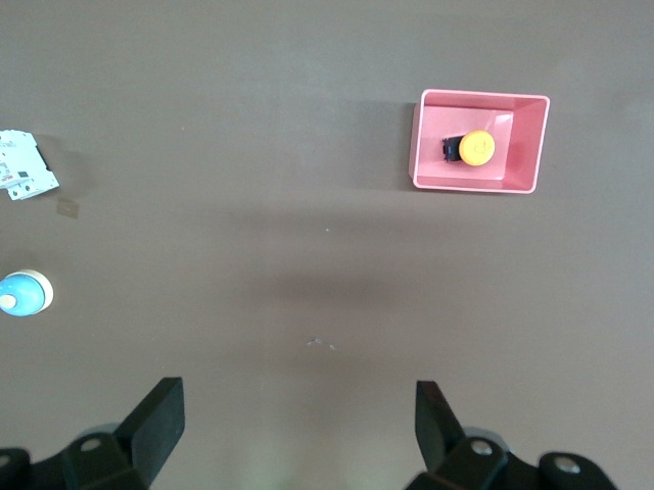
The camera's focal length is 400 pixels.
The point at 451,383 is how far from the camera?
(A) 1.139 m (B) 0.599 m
B
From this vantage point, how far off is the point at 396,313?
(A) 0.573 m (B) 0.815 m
A
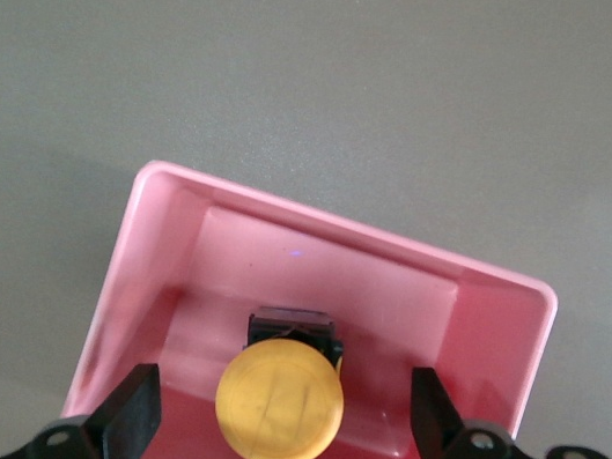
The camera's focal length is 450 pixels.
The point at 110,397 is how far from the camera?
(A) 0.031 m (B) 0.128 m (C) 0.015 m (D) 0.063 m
B
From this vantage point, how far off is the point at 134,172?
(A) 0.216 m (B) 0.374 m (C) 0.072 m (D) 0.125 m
A
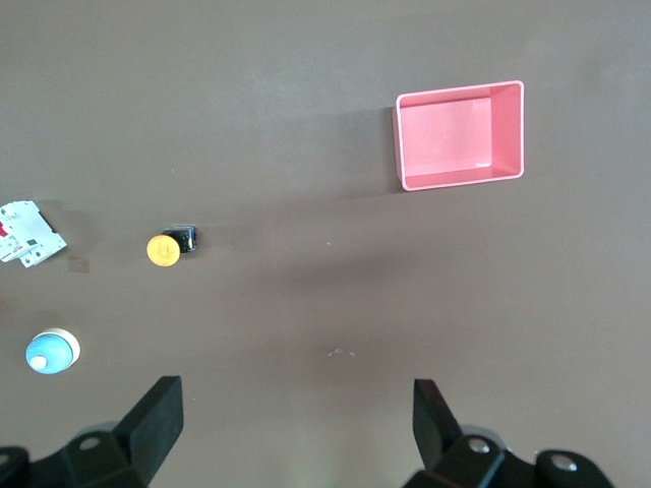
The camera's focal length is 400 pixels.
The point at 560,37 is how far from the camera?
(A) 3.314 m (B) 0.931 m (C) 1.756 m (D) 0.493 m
D
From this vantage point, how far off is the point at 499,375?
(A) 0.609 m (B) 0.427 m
A
